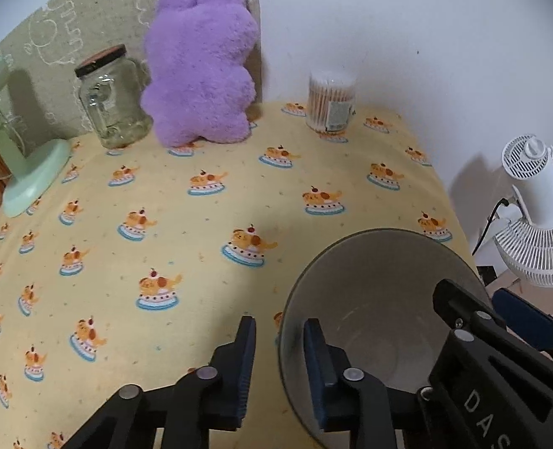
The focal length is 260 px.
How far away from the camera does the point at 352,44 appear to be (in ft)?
0.936

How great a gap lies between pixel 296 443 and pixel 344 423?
4.16 inches

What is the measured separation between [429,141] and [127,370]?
0.549 metres

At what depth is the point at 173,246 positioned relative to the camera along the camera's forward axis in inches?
8.27

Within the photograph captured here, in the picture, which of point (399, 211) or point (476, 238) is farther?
point (476, 238)

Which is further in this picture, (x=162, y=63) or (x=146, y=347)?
(x=162, y=63)

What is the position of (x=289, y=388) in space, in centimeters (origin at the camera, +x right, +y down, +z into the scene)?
(0.5, 6.5, 8.7)

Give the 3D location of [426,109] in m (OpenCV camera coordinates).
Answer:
(0.252, -0.206, 0.357)

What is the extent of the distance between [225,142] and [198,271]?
164mm

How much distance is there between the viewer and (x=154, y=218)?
22.9 centimetres

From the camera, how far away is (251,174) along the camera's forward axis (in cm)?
25.9

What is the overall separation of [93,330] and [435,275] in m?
0.253

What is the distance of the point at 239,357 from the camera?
0.080 metres

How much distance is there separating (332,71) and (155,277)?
297mm

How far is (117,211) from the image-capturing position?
23.6cm

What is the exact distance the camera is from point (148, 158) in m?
0.285

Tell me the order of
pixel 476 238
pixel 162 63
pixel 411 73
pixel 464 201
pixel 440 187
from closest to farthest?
pixel 162 63 < pixel 440 187 < pixel 411 73 < pixel 476 238 < pixel 464 201

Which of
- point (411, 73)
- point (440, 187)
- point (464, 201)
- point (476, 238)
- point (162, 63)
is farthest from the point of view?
point (464, 201)

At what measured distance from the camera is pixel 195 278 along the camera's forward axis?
19.2 cm

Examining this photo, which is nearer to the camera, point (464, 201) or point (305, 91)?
point (305, 91)

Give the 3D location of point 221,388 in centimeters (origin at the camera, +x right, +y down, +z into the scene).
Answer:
(-1.7, 4.9, 6.6)

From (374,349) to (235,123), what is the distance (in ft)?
0.837

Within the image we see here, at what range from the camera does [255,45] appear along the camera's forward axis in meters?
0.291
